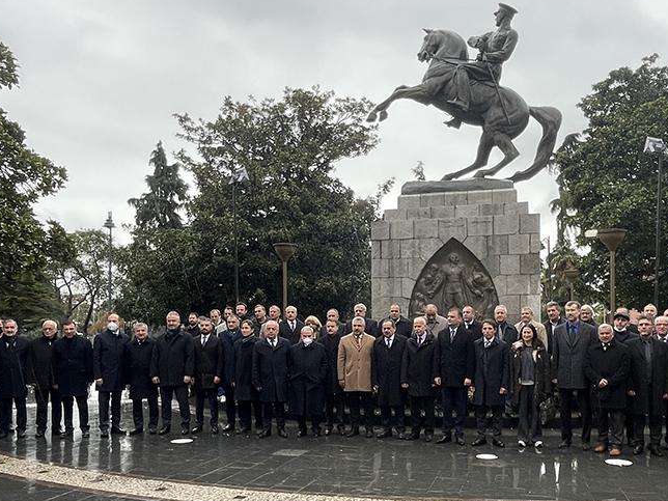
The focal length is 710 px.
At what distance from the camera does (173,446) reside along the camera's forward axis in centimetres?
991

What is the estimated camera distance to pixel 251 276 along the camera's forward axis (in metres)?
27.3

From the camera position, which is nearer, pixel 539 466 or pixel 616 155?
pixel 539 466

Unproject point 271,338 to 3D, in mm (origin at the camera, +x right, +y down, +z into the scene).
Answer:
(-897, 1284, 10630)

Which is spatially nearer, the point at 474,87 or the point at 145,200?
the point at 474,87

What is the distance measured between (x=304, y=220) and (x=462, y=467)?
746 inches

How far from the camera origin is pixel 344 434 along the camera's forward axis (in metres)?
10.8

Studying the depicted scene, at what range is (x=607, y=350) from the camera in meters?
9.02

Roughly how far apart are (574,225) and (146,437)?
73.5ft

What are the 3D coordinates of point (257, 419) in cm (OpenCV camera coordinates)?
(-113, 256, 1108)

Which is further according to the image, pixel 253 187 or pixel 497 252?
pixel 253 187

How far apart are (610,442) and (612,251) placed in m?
7.32

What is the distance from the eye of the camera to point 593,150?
1066 inches

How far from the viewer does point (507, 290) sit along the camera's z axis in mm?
12721

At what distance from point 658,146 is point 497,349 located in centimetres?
1067

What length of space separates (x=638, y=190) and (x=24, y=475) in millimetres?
22083

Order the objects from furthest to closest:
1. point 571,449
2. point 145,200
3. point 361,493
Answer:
point 145,200 → point 571,449 → point 361,493

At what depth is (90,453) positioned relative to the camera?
31.3 ft

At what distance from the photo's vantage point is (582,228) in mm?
26825

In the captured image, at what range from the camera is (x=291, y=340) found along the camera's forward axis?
452 inches

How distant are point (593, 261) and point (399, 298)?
15405 millimetres

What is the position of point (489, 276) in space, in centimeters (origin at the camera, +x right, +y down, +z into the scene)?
(286, 48, 1292)

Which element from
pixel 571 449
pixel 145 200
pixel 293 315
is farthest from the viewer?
pixel 145 200
